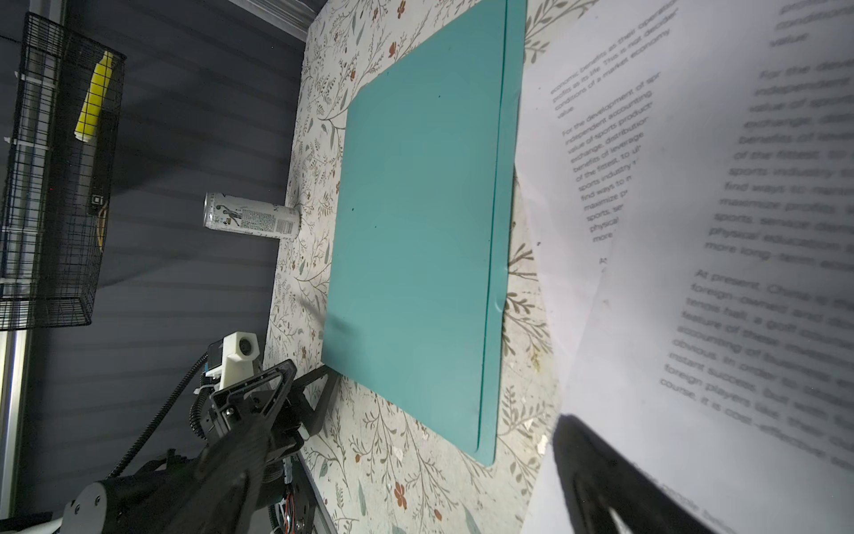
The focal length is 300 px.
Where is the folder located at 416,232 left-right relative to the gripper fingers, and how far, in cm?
Right by 0.7 cm.
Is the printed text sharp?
No, the printed text looks somewhat blurry.
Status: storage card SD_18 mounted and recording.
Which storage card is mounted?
The mounted storage card is SD_18.
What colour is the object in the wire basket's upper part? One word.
Yellow
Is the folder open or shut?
Shut
